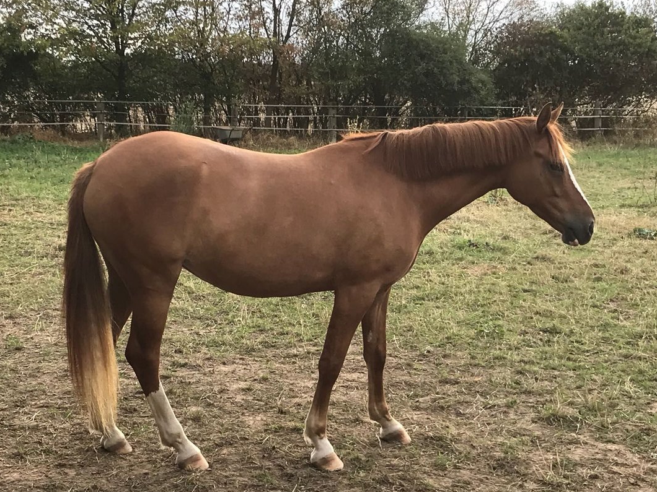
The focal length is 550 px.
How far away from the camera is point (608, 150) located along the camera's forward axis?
14803mm

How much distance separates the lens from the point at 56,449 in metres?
2.82

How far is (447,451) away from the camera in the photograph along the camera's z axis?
289 cm

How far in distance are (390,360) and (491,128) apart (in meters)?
1.85

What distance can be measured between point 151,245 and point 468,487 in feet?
6.08

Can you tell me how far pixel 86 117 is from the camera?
15177mm

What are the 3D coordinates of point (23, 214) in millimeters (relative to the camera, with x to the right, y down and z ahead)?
(-4084, -423, 7276)

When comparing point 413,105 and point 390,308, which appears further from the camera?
point 413,105

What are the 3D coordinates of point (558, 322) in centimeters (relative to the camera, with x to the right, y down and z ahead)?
(187, 62, 448)

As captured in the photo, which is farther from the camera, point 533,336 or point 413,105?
point 413,105

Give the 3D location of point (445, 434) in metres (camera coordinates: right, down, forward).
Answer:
(0.65, 1.04, 3.03)

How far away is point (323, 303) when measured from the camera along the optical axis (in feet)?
15.9

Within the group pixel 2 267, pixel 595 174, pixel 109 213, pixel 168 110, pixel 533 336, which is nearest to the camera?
pixel 109 213

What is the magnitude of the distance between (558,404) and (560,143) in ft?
5.06

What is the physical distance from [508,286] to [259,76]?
13.1m

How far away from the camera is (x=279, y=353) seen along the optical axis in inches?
156

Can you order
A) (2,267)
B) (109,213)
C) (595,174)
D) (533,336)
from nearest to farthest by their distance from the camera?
(109,213) → (533,336) → (2,267) → (595,174)

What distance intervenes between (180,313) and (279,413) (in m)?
1.72

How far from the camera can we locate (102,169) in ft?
8.31

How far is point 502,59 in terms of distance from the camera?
1796 centimetres

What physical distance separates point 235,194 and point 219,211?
115mm

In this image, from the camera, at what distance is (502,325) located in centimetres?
443

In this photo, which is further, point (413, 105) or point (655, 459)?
point (413, 105)
